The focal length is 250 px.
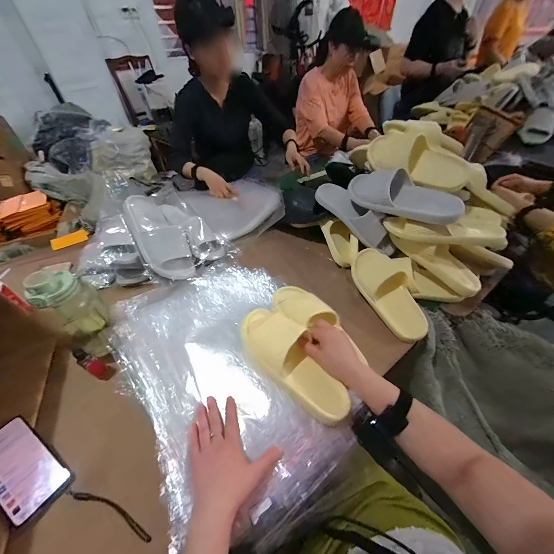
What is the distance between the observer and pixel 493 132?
1.18 metres

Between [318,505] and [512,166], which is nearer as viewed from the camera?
[318,505]

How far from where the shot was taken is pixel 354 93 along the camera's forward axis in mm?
1512

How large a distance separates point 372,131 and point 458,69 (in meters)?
0.77

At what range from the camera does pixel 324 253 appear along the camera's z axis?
0.81m

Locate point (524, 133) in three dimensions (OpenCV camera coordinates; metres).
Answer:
(1.275, -0.740, 1.276)

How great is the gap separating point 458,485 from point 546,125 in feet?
7.52

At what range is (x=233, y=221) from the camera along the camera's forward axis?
38.39 inches

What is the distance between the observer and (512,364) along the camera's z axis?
2.132 ft

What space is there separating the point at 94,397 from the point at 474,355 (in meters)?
0.95

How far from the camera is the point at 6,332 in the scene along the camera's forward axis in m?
0.51

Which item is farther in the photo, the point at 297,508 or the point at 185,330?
the point at 185,330

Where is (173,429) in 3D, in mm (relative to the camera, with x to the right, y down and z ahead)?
(-180, 266, 431)

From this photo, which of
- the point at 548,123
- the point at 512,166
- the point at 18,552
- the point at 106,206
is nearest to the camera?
the point at 18,552

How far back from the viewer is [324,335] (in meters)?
0.48

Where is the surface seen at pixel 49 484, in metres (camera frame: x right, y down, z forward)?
(-0.371, 0.338, 0.403)

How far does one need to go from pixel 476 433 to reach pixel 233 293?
0.67 metres

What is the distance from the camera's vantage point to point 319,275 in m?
0.77

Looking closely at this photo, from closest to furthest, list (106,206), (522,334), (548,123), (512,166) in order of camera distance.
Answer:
(522,334) < (106,206) < (512,166) < (548,123)

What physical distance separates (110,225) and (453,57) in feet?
7.69

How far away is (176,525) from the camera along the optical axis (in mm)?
363

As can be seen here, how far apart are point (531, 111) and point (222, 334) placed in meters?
2.12

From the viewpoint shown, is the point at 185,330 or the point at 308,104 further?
the point at 308,104
